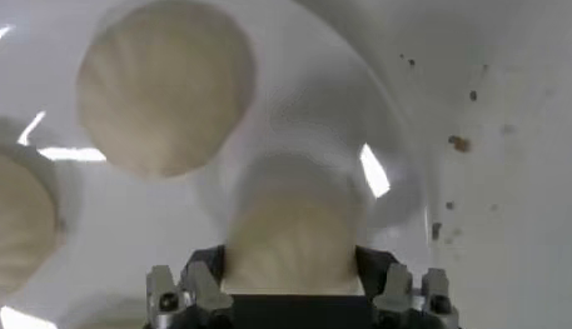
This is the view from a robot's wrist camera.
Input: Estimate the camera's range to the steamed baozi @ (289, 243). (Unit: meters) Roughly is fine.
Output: approx. 0.21 meters
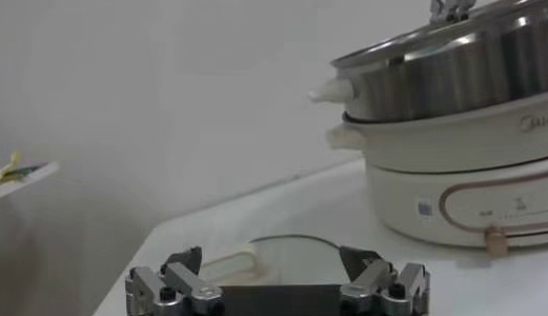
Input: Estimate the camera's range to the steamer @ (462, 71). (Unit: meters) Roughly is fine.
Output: approx. 0.30 meters
